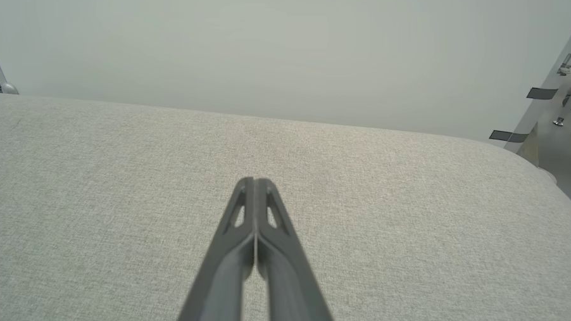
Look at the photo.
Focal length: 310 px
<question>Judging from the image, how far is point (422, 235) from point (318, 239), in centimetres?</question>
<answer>10.1 centimetres</answer>
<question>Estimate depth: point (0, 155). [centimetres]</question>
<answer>31.1 centimetres</answer>
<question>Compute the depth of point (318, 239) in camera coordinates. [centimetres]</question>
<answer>28.0 centimetres</answer>
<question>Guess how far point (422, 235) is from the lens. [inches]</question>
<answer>12.0 inches</answer>
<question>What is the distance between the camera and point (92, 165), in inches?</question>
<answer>12.4 inches</answer>
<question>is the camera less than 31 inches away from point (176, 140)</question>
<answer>Yep</answer>
